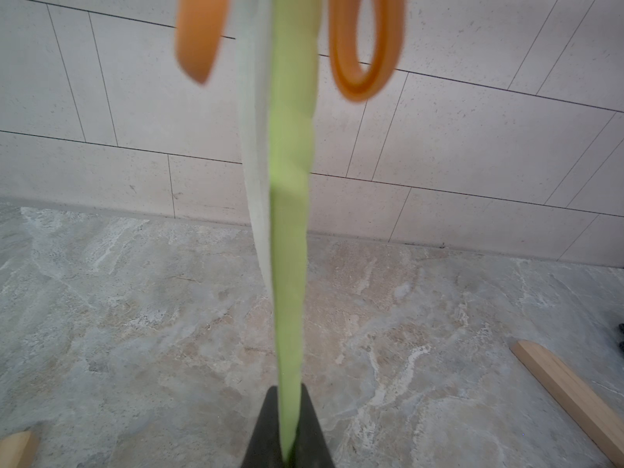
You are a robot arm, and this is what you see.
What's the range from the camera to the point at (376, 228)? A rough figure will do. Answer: About 41 cm.
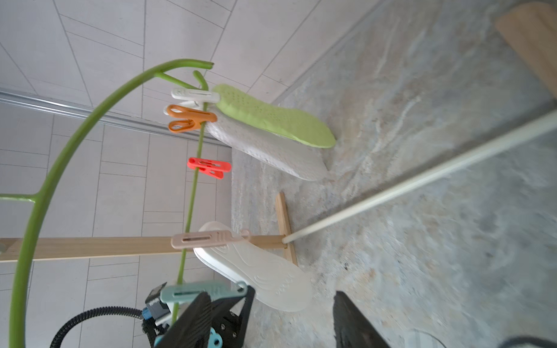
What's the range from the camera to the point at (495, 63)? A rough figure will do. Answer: About 23 cm.
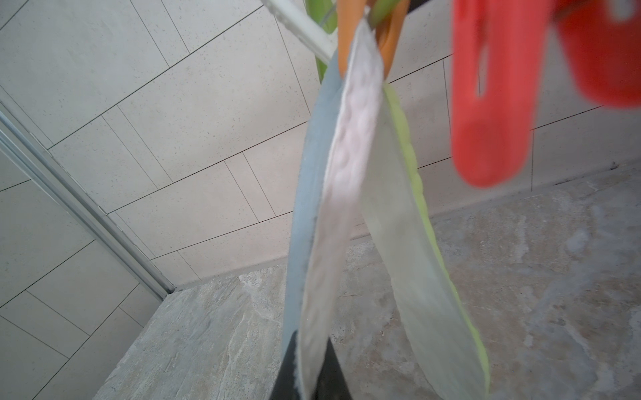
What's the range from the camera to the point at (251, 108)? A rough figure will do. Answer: About 32 cm.
